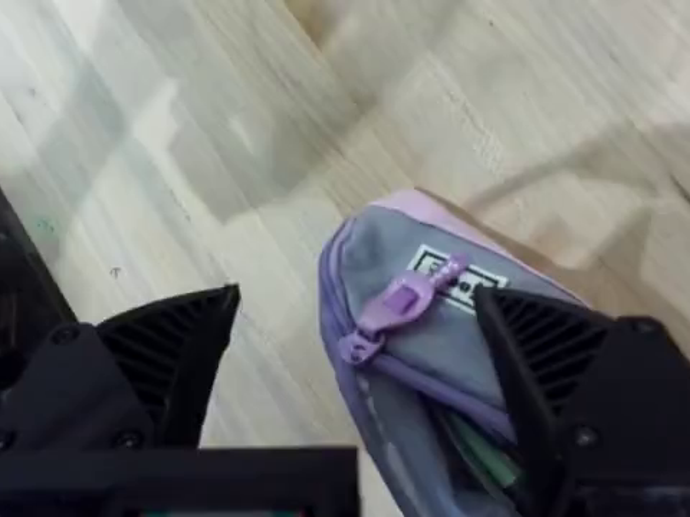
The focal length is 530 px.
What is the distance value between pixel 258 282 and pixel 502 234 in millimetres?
152

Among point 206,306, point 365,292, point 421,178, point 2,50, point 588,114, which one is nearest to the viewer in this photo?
point 206,306

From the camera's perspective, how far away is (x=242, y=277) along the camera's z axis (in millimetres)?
333

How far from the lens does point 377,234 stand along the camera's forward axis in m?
0.224

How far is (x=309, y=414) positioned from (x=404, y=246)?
0.153 metres

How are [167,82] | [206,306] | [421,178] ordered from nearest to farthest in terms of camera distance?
[206,306], [421,178], [167,82]

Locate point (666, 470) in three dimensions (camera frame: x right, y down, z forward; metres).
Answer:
(0.061, 0.040, 0.099)

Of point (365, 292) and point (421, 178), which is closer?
point (365, 292)

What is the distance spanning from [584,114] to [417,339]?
12.7cm

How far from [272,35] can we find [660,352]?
0.827 feet

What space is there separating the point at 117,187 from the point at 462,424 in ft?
0.967

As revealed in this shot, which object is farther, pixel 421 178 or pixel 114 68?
pixel 114 68

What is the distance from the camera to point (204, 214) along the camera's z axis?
0.338 m

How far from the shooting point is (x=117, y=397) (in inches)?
4.72

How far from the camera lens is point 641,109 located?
21.8 cm

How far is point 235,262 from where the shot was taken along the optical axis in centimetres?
33.4

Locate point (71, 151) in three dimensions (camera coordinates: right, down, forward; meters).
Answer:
(-0.201, -0.079, 0.388)

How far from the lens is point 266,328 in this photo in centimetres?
33.1

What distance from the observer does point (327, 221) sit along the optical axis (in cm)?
29.8

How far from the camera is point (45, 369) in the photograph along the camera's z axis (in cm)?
12.8

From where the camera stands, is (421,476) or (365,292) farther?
(365,292)

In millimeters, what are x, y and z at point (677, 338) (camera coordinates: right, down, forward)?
(144, 34, 226)

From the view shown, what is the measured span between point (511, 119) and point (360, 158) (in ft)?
0.262
